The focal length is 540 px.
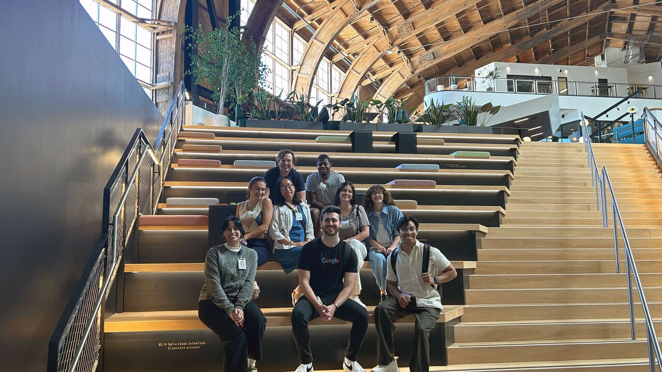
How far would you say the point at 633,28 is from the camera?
2122 cm

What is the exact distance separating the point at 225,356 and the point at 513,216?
4080 millimetres

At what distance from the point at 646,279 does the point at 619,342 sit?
1.20 metres

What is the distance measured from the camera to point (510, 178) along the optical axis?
7.05 meters

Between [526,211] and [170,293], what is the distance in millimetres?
4146

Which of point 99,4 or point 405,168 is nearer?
point 405,168

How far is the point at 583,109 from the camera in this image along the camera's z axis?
651 inches

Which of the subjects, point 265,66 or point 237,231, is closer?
point 237,231

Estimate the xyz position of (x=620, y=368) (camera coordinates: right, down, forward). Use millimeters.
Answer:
(1987, 1250, 3732)

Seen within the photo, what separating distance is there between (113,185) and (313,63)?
43.4ft

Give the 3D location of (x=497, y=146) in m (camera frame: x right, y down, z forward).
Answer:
(2.48, -0.59, 8.09)

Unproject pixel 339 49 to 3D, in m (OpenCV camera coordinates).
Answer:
(0.28, -4.83, 19.22)

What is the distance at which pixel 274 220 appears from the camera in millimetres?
4008

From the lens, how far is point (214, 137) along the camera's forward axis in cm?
761

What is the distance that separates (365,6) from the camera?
15602 mm

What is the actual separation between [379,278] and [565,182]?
441 cm

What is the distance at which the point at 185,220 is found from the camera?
445 cm

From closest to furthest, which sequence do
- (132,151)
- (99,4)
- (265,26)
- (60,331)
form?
1. (60,331)
2. (132,151)
3. (99,4)
4. (265,26)

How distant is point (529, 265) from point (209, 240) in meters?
2.82

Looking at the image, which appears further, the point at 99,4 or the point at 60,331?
the point at 99,4

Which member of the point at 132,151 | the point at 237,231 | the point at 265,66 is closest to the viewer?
the point at 237,231

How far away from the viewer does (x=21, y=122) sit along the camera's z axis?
9.10 ft

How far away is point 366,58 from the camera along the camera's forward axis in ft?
64.2
